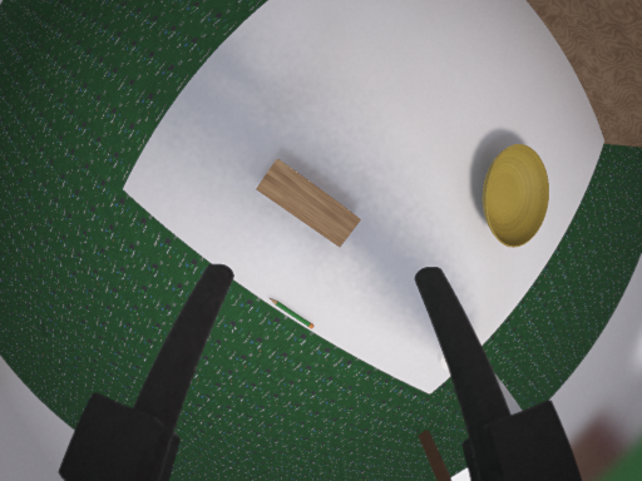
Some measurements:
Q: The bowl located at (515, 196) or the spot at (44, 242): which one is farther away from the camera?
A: spot at (44, 242)
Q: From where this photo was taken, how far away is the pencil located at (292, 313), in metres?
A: 0.385
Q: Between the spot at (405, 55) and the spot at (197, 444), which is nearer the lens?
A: spot at (405, 55)
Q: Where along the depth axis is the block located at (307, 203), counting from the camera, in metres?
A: 0.305
